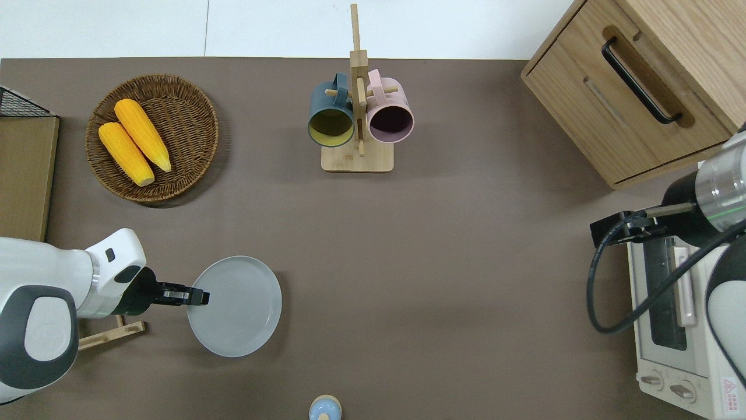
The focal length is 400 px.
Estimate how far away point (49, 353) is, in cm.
43.3
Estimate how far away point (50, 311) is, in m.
0.45
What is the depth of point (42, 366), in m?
0.42
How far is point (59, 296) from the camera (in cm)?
46.2
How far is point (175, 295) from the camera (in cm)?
62.1
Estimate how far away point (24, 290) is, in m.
0.44
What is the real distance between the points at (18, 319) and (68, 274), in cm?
8.4
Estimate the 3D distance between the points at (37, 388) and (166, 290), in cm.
20.7
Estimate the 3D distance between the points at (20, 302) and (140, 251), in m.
0.14
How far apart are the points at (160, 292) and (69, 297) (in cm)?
14.0
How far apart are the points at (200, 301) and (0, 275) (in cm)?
30.0
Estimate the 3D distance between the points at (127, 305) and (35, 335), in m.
0.14
